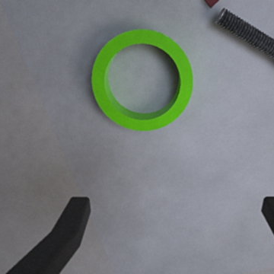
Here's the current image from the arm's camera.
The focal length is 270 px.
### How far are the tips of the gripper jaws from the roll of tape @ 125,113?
18.1 centimeters.

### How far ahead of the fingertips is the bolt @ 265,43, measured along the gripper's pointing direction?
17.6 centimeters.

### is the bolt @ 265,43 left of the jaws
No.

